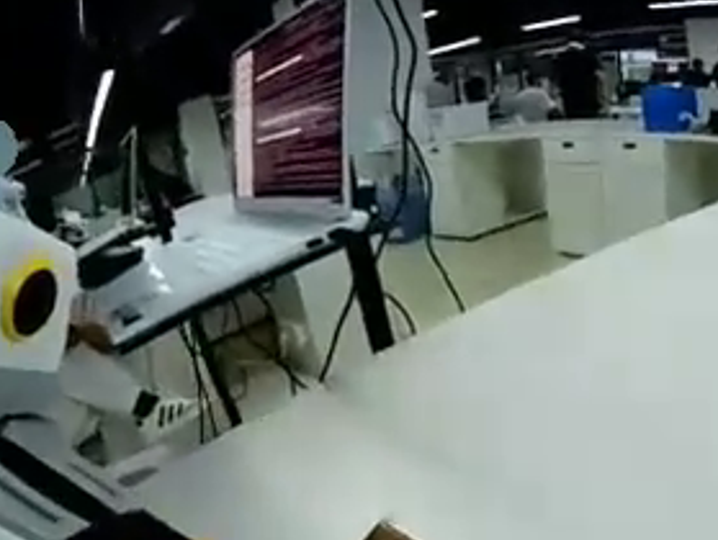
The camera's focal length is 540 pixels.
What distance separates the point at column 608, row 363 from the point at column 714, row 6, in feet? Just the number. 19.1
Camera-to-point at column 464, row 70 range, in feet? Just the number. 17.6
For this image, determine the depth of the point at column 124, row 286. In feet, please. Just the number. 1.9
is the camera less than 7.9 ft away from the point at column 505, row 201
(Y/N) N
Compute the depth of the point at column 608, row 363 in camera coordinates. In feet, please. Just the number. 1.4
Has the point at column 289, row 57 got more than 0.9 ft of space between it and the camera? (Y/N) Y
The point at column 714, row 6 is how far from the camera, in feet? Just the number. 14.0
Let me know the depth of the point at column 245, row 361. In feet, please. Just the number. 8.4
